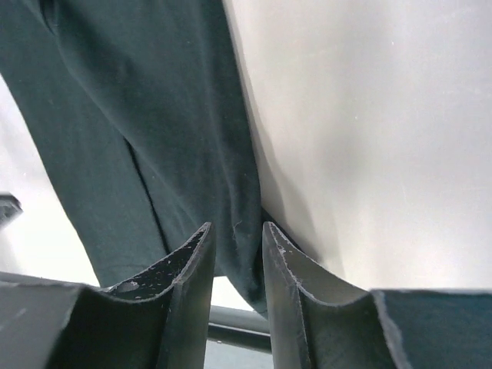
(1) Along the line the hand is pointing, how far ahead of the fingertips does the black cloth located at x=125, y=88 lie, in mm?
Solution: 121 mm
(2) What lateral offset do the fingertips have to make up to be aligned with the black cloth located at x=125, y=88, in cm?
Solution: Left by 8.6 cm
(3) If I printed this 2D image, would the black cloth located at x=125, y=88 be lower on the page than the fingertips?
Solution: No
